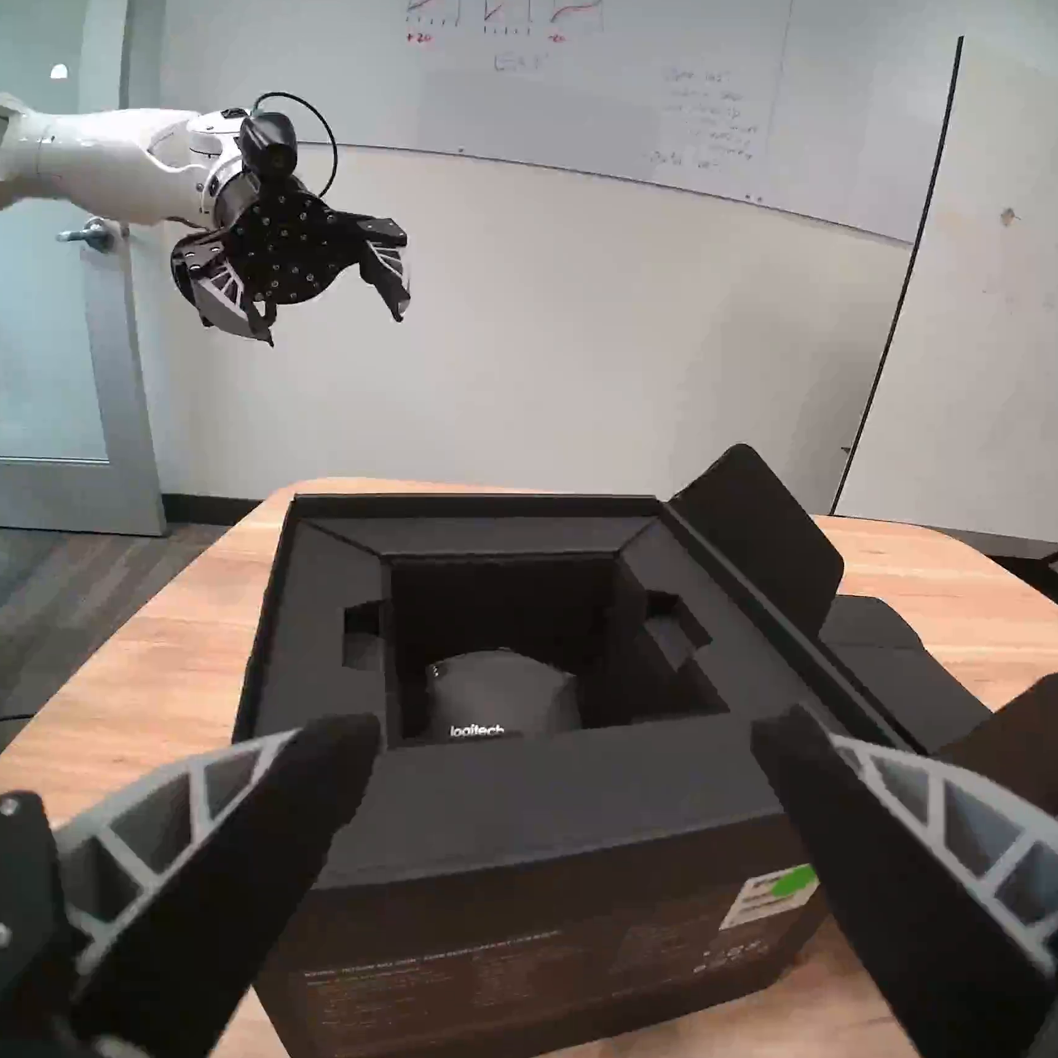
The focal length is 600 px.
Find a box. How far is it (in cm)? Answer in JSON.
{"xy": [521, 897], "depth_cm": 15.2}
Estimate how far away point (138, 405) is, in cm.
169.4
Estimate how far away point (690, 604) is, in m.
0.279
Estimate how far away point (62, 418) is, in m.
1.727
